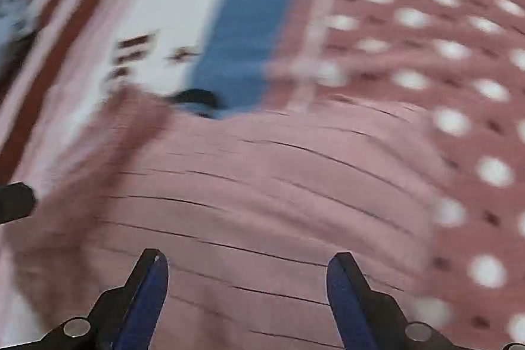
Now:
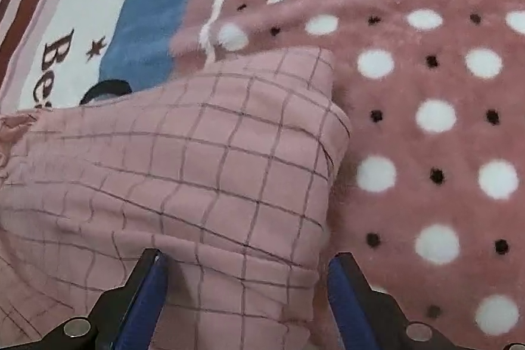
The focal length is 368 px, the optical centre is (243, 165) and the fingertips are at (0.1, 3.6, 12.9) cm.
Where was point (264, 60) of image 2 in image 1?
[374, 110]
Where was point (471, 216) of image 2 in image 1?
[513, 252]
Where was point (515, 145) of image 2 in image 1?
out of view
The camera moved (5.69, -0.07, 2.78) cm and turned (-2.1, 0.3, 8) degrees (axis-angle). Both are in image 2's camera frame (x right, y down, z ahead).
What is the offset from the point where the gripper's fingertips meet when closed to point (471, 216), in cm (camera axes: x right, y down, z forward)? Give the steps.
Same point in image 1: (513, 252)
Lens distortion: too large to triangulate
Estimated depth ≈ 13.6 cm
Right of the camera ≈ 9.9 cm
Down from the camera ≈ 2.2 cm
Offset = (right, down, depth) - fingertips = (9.9, 2.2, 13.6) - (0.1, 3.6, 12.9) = (9.8, -1.4, 0.7) cm
Between the fingers? no
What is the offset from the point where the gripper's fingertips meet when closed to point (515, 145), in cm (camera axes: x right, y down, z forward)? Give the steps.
Same point in image 1: out of view, so can't triangulate
Estimated depth ≈ 13.5 cm
Right of the camera ≈ 12.5 cm
Down from the camera ≈ -0.9 cm
Offset = (right, down, depth) - fingertips = (12.5, -0.9, 13.5) - (0.1, 3.6, 12.9) = (12.4, -4.5, 0.6) cm
Between the fingers? no
